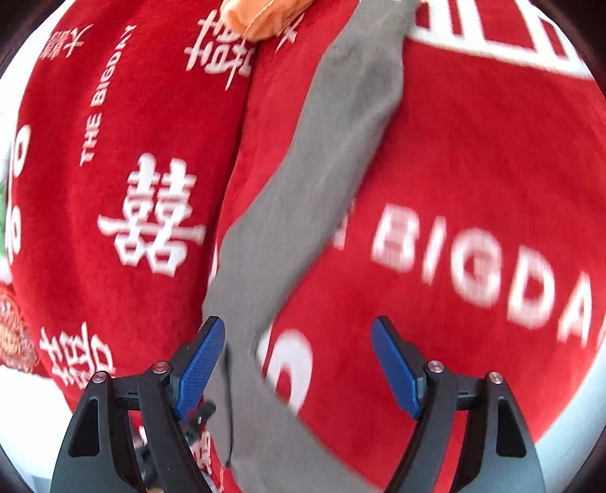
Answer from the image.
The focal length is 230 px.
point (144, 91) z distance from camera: 25.5 cm
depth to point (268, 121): 27.1 cm
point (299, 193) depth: 20.0 cm
